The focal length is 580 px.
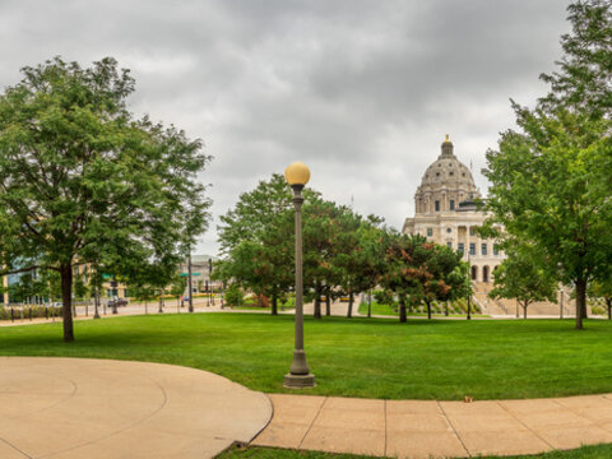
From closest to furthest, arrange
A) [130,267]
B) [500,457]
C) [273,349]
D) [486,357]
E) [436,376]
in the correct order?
1. [500,457]
2. [436,376]
3. [486,357]
4. [273,349]
5. [130,267]

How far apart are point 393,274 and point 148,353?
19477 mm

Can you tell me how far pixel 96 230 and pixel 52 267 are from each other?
3.84 meters

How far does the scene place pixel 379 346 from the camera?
1890 centimetres

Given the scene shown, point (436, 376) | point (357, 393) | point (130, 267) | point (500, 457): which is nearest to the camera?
point (500, 457)

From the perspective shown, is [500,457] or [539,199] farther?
[539,199]

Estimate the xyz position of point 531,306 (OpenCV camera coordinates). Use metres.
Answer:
(24.66, 8.52, 59.96)

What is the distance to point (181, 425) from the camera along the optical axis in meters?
7.86

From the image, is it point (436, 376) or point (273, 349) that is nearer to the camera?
point (436, 376)

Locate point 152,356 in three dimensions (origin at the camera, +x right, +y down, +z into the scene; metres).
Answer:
(-3.89, 3.36, 16.41)

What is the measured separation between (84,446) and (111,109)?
18147 mm

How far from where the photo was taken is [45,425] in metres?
7.83

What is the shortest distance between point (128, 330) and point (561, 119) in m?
24.7

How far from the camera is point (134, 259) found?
20.8m

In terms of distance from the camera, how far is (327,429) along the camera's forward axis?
7745mm

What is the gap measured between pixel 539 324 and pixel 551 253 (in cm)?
707

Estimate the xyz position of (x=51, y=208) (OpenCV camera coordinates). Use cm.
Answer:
(-778, -66, 2028)

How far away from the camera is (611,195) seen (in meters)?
23.6

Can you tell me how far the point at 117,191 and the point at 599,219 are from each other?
62.2 feet

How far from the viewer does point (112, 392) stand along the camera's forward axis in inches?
400

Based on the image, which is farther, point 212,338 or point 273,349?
point 212,338

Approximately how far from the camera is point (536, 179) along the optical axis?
26989mm

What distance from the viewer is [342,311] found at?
194 ft
